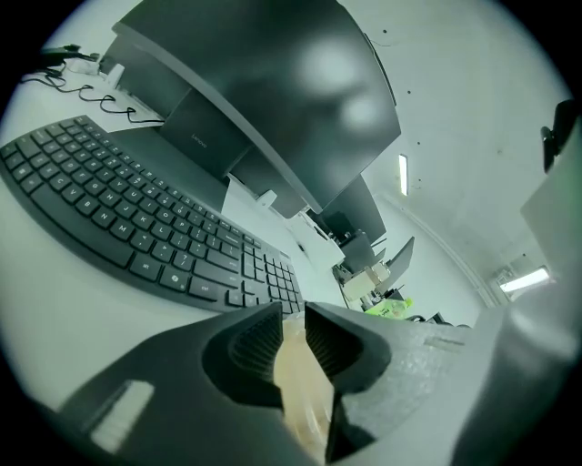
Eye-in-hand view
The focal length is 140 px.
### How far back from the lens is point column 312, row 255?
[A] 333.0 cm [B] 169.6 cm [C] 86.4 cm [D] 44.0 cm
[D]

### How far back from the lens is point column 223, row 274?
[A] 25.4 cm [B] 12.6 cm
[B]

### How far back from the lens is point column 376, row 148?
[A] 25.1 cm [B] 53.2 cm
[A]

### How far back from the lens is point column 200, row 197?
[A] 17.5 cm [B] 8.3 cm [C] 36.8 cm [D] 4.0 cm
[A]

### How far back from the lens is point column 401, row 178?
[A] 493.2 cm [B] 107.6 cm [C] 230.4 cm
[C]

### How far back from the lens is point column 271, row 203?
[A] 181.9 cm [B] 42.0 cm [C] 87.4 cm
[B]

